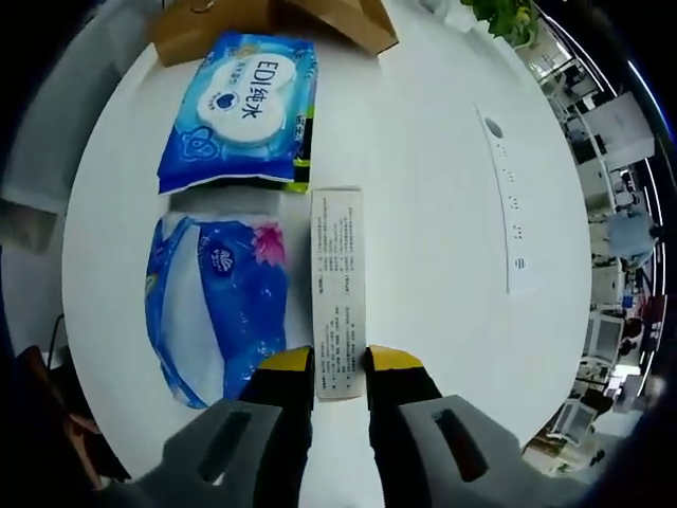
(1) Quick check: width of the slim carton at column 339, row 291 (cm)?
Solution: Approx. 2.7 centimeters.
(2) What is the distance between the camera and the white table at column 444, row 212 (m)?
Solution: Approx. 0.205 meters.
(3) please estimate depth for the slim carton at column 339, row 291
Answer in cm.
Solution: Approx. 11.2 centimeters.
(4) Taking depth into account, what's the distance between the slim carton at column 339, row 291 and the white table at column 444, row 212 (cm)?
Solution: Approx. 15.3 centimeters.
